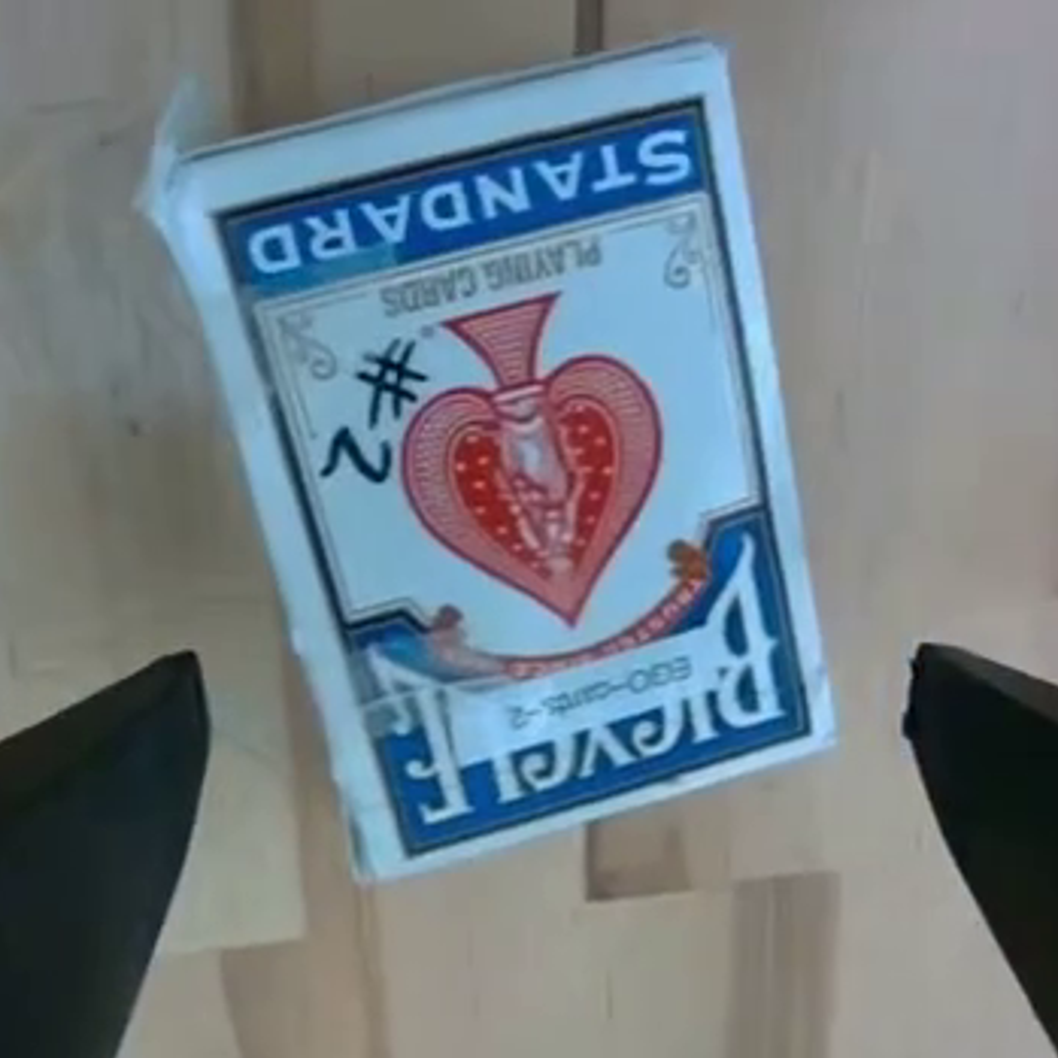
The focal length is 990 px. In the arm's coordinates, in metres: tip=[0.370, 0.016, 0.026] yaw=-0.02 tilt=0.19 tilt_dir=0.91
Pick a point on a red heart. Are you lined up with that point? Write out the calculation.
Red heart: pixel (532, 459)
Where the gripper would land: (551, 644)
Gap right in the image ≈ -0.003 m
Gap up in the image ≈ 0.025 m
Image right, in the arm's axes = (cos(yaw), sin(yaw)) = (cos(-0.02), sin(-0.02)) = (1.000, -0.020)
Image up, in the arm's axes = (-sin(yaw), cos(yaw)) = (0.020, 1.000)
Move = gap right × image right + gap up × image up = -0.003 × (1.000, -0.020) + 0.025 × (0.020, 1.000) = (-0.003, 0.025) m
Goal = tip + move = (0.370, 0.016) + (-0.003, 0.025) = (0.367, 0.041) m
Length of the move = √((-0.003)² + 0.025²) = 0.025 m
Lined up (within 0.02 m)? 0.025 ≥ 0.02, so no
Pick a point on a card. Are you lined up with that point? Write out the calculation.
Card: pixel (465, 256)
Where the gripper would land: (551, 644)
Gap right in the image ≈ -0.012 m
Gap up in the image ≈ 0.049 m
Image right, in the arm's axes = (cos(yaw), sin(yaw)) = (cos(-0.02), sin(-0.02)) = (1.000, -0.020)
Image up, in the arm's axes = (-sin(yaw), cos(yaw)) = (0.020, 1.000)
Move = gap right × image right + gap up × image up = -0.012 × (1.000, -0.020) + 0.049 × (0.020, 1.000) = (-0.011, 0.049) m
Goal = tip + move = (0.370, 0.016) + (-0.011, 0.049) = (0.359, 0.065) m
Length of the move = √((-0.011)² + 0.049²) = 0.050 m
Lined up (within 0.02 m)? 0.050 ≥ 0.02, so no
